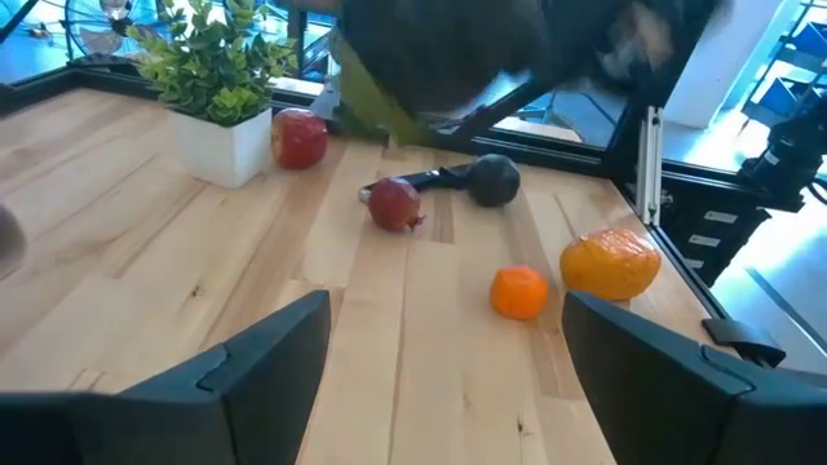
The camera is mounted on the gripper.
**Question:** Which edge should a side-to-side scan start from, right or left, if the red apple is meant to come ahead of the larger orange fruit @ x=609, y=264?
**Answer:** left

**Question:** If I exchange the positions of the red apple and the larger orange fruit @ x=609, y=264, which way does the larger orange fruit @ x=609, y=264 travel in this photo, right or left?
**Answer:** left

